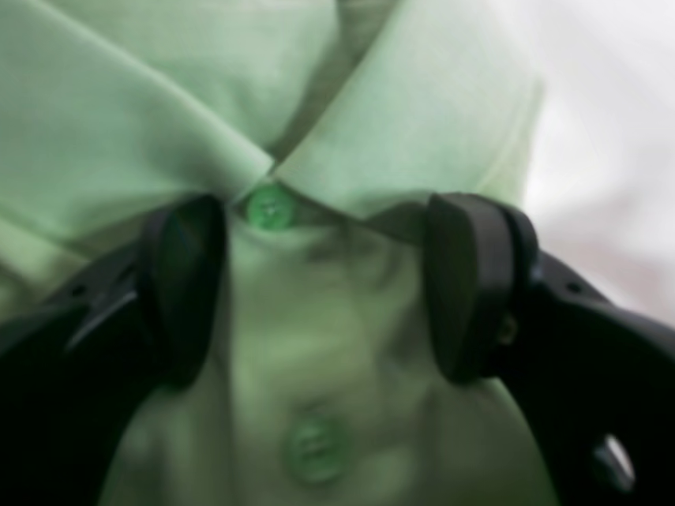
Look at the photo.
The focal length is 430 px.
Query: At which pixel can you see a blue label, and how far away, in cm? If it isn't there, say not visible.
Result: not visible
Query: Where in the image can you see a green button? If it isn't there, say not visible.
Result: <271, 206>
